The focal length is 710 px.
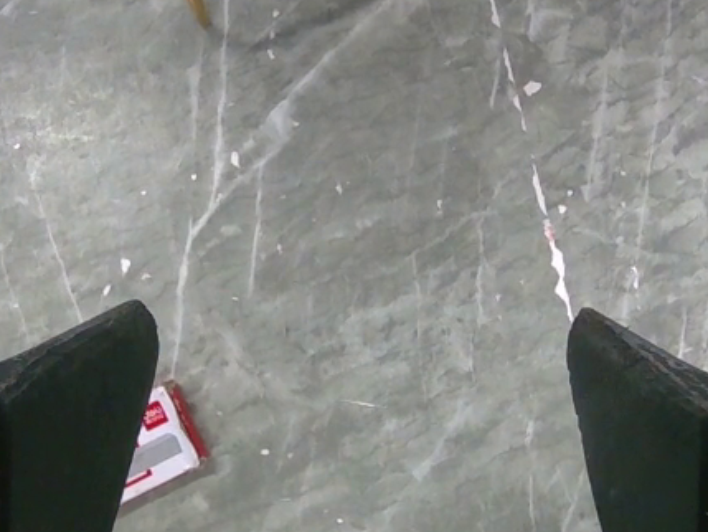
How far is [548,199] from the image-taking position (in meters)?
0.331

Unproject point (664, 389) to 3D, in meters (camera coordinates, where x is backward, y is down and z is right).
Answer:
(-0.096, 0.017, 0.042)

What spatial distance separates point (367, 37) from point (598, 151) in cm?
12.3

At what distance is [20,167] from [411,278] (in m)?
0.180

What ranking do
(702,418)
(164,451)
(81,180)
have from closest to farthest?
1. (702,418)
2. (164,451)
3. (81,180)

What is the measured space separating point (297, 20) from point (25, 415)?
267mm

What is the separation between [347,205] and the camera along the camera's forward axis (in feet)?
1.066

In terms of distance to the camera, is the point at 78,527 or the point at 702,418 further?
the point at 78,527

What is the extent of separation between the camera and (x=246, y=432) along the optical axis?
0.316 meters

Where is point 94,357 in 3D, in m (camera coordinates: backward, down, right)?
(-0.121, 0.015, -0.043)

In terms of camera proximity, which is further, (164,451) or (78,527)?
(164,451)

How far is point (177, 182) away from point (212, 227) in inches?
1.00

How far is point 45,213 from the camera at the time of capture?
317 mm

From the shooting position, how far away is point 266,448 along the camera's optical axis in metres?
0.316

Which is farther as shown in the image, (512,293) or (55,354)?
(512,293)

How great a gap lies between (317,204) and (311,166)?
0.70 inches

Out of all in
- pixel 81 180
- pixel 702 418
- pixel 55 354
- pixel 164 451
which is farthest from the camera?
pixel 81 180

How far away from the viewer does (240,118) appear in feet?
1.065

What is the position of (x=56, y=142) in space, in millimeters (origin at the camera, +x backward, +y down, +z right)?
(-319, -55, -131)

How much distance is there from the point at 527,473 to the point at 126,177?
22.3 cm

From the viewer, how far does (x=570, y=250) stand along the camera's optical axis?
0.330 metres

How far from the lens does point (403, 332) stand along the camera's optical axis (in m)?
0.323

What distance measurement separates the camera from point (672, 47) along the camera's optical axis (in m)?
0.340
